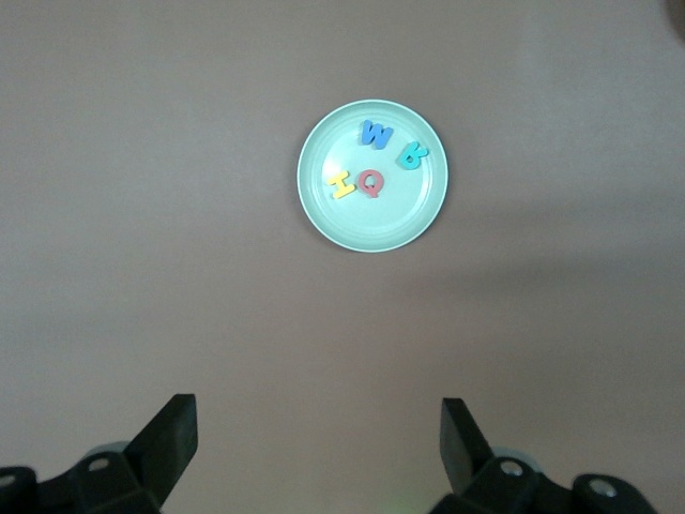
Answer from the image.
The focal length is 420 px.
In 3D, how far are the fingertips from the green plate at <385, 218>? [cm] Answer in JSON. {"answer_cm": 43.6}
